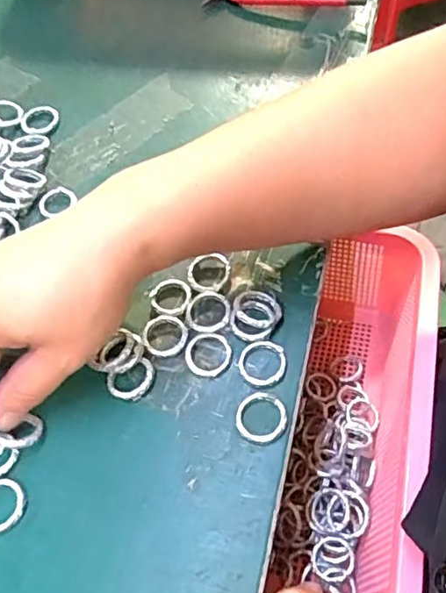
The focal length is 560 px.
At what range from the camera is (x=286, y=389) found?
0.284m

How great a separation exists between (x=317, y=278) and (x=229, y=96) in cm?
16.0

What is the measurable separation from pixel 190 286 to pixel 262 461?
10.5cm

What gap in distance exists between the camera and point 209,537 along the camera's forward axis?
255 millimetres

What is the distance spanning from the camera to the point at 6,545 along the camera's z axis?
0.263m

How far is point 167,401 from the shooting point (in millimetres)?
291

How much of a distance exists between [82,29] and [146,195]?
0.901ft

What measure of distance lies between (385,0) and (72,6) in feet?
3.916

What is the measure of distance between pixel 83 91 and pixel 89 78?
0.050ft

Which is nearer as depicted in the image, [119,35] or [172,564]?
[172,564]

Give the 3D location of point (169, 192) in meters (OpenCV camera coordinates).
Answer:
(-0.022, -0.046, 0.249)

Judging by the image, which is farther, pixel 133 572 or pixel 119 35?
pixel 119 35

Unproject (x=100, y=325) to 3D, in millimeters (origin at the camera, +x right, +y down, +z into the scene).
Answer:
(-52, 13, 252)

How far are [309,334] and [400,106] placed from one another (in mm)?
122

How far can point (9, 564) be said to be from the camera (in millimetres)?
259

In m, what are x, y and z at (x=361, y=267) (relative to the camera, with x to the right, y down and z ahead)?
(0.107, -0.022, 0.425)

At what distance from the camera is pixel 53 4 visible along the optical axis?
1.568 ft

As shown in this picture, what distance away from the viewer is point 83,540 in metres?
0.260

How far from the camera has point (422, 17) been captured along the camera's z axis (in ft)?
4.853

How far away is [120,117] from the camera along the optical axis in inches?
15.71
